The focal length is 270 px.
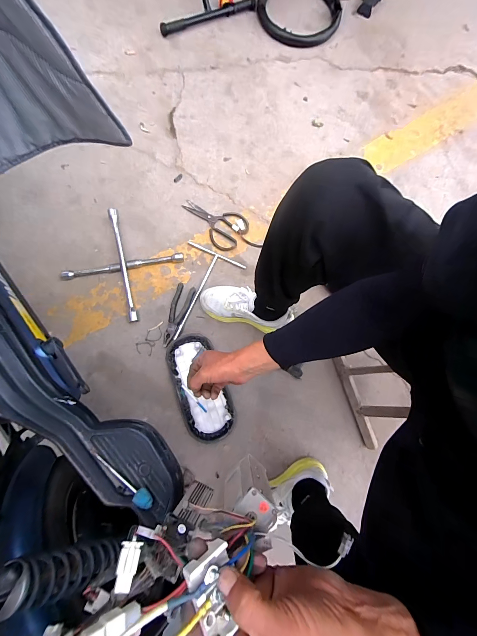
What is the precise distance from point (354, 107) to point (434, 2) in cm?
61.9

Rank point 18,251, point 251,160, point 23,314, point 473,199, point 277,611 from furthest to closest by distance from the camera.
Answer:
point 251,160, point 18,251, point 23,314, point 473,199, point 277,611

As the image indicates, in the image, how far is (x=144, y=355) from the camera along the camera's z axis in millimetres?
770

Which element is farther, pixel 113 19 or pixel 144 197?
pixel 113 19

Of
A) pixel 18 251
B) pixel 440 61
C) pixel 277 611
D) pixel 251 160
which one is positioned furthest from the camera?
pixel 440 61

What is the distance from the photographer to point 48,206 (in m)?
0.836

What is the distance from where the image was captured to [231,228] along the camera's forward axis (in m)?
0.853

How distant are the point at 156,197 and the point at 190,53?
22.41 inches

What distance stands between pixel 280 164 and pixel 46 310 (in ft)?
2.818

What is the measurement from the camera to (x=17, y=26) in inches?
15.24

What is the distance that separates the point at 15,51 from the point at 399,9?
1396 millimetres

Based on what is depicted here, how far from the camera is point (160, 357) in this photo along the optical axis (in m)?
0.770

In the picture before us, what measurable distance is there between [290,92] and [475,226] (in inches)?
40.55

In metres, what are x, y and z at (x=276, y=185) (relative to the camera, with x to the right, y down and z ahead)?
(0.125, -0.441, 0.903)

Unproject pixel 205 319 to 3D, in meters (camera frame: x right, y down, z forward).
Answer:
(-0.098, 0.004, 0.805)

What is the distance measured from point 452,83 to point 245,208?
936mm

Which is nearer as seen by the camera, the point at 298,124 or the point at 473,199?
the point at 473,199

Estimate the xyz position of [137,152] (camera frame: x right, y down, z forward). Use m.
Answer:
(-0.334, -0.546, 0.896)

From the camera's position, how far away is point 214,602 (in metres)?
0.201

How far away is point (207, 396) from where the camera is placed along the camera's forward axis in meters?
0.502

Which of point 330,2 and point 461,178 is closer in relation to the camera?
point 461,178

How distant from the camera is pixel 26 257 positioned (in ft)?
2.629

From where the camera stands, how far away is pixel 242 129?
0.931m
